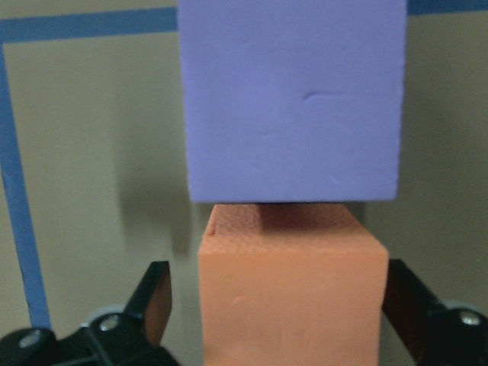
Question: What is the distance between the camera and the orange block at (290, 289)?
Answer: 4.3 inches.

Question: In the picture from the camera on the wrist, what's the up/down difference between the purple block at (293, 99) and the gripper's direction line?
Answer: Up 2.9 inches.

